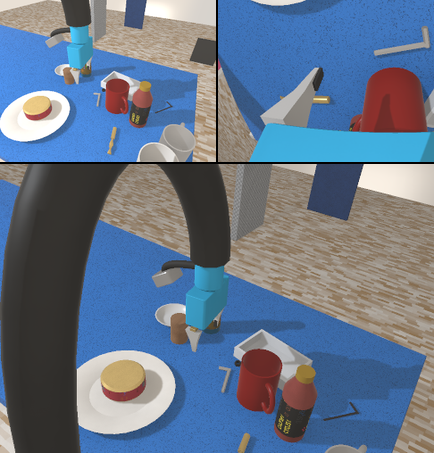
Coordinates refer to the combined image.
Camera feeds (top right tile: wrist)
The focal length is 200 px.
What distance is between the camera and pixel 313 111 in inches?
13.68

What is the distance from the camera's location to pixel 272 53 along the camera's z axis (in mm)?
287

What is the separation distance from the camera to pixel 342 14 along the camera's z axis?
217mm

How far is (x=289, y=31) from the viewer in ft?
0.828

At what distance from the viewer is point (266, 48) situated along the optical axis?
283 mm

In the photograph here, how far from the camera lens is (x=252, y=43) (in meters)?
0.286

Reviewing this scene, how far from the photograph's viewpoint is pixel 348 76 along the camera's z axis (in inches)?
10.78

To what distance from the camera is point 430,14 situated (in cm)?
18.6

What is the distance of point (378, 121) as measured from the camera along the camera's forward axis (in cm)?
19.1
